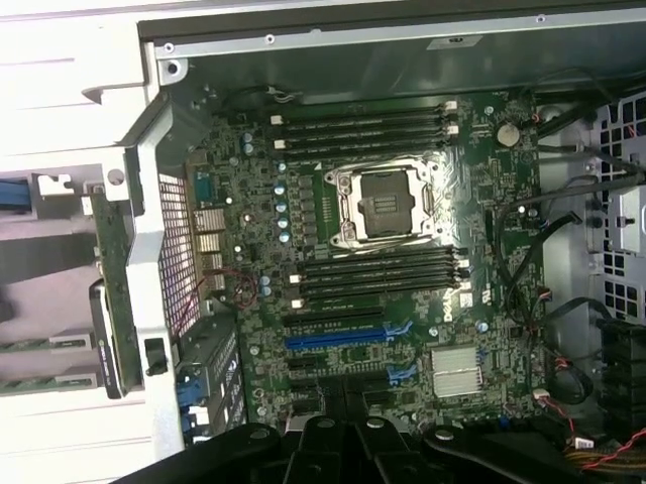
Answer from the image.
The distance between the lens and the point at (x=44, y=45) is 35.3 cm.
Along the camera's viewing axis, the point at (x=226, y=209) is 34.9 cm out.
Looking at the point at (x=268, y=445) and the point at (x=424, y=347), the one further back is the point at (x=424, y=347).
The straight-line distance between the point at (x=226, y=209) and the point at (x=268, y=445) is 27.6 cm.
